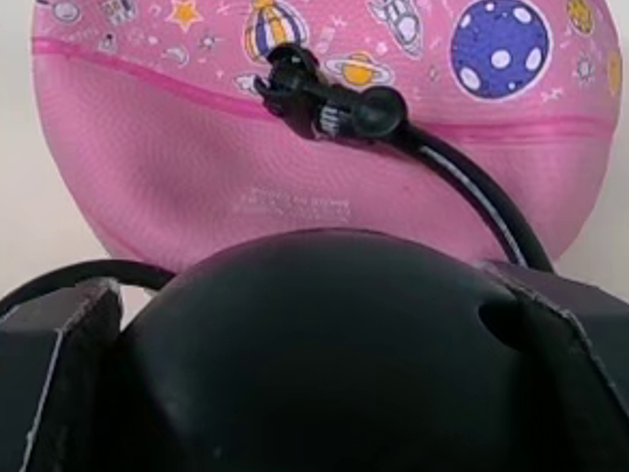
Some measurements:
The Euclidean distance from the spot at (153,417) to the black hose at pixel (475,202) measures 14.4 centimetres.
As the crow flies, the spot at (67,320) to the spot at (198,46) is 18.5 centimetres.
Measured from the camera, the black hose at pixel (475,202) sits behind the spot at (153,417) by 13.2 centimetres.
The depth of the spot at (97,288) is 8.7 centimetres.
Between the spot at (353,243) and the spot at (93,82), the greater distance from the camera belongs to the spot at (93,82).
